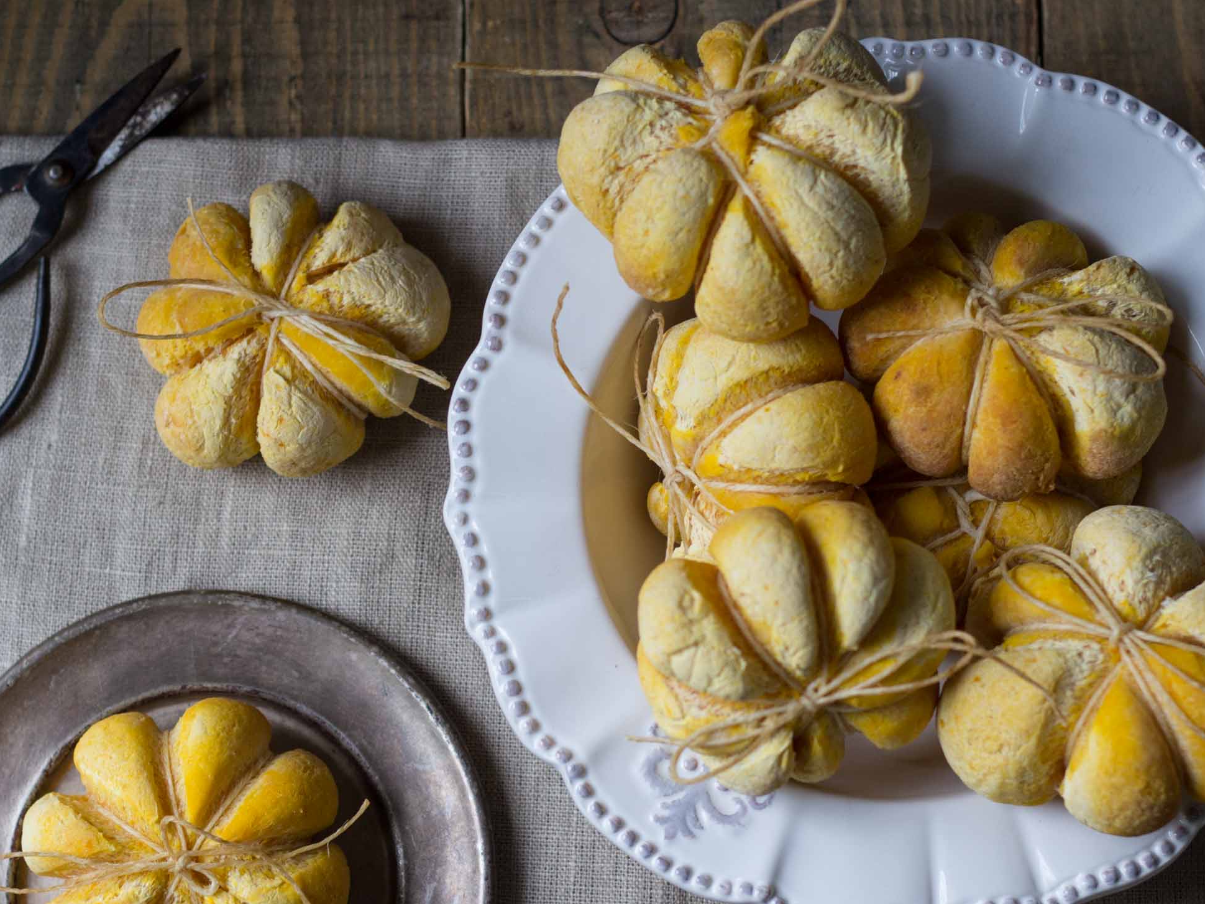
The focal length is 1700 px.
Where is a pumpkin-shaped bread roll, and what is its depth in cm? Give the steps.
Position in the image: (747, 176)
Endpoints: (557, 158), (928, 197)
Apparent size = √((928 − 557)² + (197 − 158)²) = 373 px
Real size ≈ 9.4 cm
Distance = focal length × real size / apparent size = 1700 × 9.4 / 373 = 42.8 cm
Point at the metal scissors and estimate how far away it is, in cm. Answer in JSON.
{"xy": [48, 218], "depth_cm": 56.0}
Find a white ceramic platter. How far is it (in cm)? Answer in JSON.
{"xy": [897, 801], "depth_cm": 47.4}
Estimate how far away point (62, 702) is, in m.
0.546
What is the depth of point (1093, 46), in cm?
56.8
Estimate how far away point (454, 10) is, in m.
0.575
